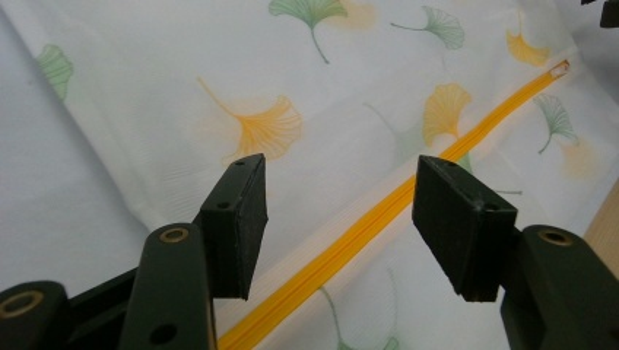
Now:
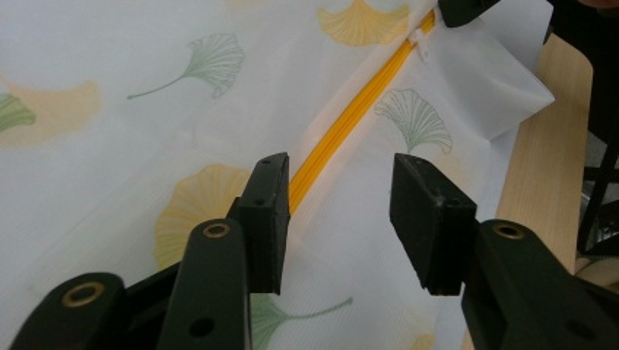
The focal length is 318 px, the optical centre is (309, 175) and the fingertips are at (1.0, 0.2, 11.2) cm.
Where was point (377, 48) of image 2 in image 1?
[530, 67]
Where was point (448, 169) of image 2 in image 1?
[574, 161]
